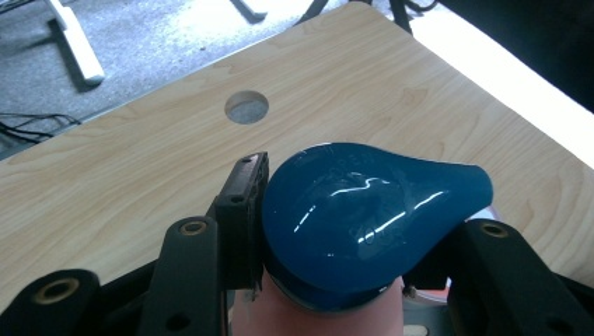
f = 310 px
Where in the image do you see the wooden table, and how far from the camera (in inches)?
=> (128, 174), 12 inches
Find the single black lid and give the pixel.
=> not found
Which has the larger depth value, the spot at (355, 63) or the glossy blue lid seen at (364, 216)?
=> the spot at (355, 63)
